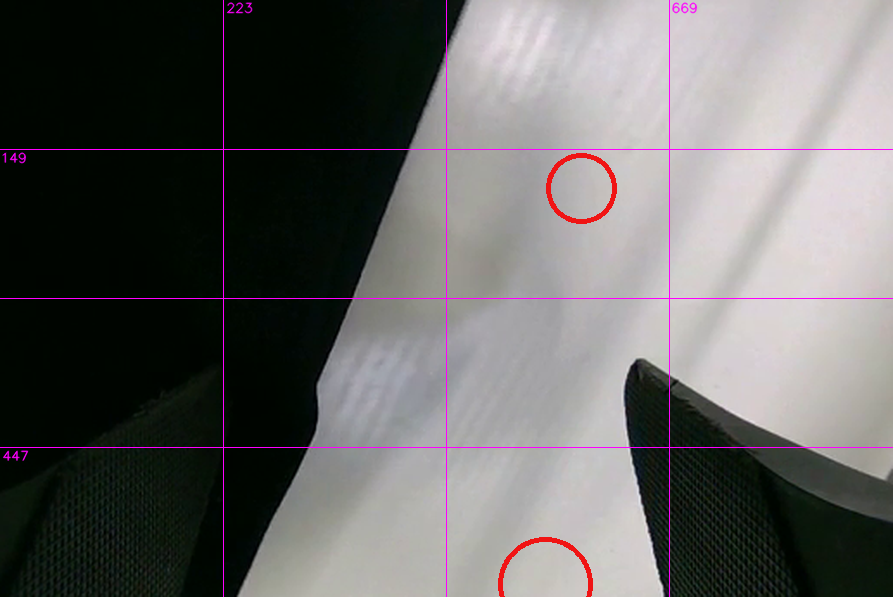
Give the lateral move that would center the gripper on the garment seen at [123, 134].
57 mm to the left
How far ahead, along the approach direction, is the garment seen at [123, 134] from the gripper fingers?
23 mm
